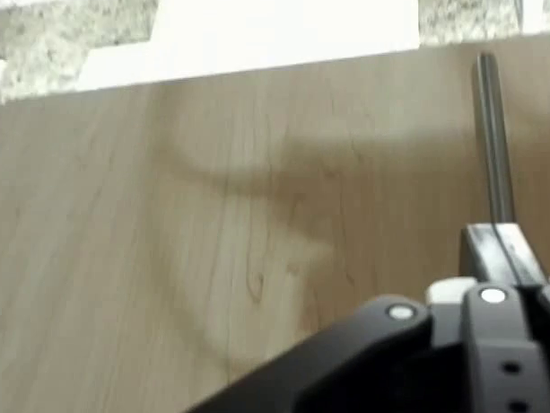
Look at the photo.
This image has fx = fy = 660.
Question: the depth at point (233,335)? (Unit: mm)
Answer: 352 mm

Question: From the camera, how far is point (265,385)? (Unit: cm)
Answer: 10.2 cm

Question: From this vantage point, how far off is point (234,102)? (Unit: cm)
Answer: 46.1 cm

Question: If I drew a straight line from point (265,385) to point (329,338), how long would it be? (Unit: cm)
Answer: 1.6 cm

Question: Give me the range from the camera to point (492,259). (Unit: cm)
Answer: 14.1 cm

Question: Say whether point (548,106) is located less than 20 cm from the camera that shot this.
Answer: no

